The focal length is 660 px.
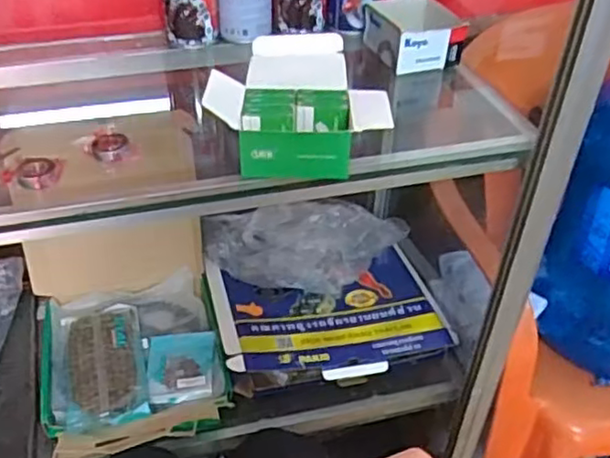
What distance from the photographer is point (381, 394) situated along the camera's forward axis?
84.4cm

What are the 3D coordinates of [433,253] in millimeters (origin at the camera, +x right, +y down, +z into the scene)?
(209, 40, 1085)

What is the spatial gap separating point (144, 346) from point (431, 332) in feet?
1.243

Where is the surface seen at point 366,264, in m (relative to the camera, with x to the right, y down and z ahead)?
(0.086, 0.050, 0.925)

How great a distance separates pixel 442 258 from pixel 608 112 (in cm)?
37.2

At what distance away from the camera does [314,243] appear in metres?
0.907

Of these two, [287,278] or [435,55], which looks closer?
[435,55]

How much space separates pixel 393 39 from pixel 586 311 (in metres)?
0.432

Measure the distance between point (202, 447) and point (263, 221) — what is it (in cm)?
32.3

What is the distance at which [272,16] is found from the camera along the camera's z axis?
785 millimetres

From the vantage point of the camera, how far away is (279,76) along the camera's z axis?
0.616 meters

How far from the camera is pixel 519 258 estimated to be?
65.4 cm

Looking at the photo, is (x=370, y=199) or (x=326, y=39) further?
(x=370, y=199)

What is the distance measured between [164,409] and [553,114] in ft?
1.764

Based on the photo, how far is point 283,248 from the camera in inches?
35.29

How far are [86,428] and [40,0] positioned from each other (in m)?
1.119

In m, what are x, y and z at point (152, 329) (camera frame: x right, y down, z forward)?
(-0.211, 0.139, 0.896)

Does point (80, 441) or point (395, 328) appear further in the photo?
point (395, 328)

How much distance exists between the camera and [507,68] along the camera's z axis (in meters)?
0.746

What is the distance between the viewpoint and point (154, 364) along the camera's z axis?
845 mm

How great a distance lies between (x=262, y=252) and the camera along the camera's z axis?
900mm

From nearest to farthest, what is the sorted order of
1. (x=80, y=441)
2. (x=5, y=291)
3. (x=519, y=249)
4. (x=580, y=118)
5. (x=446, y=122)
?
(x=580, y=118) < (x=519, y=249) < (x=80, y=441) < (x=5, y=291) < (x=446, y=122)

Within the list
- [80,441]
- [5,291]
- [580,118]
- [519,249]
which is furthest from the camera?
[5,291]
